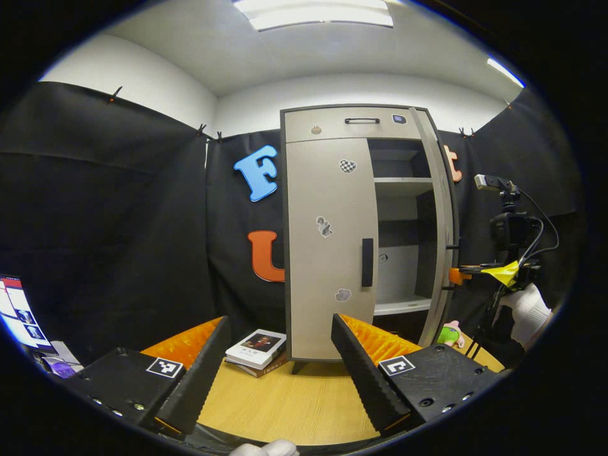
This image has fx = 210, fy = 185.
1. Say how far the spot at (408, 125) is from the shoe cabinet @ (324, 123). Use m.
0.287
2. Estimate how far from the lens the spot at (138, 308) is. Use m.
0.559
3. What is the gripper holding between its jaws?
The gripper is not holding anything; its jaws are open and empty.
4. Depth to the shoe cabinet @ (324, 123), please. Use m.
0.563
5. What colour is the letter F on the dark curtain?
Light blue
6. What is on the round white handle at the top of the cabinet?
The handle at the top of the cabinet is not round and white; it is a dark, horizontal bar.
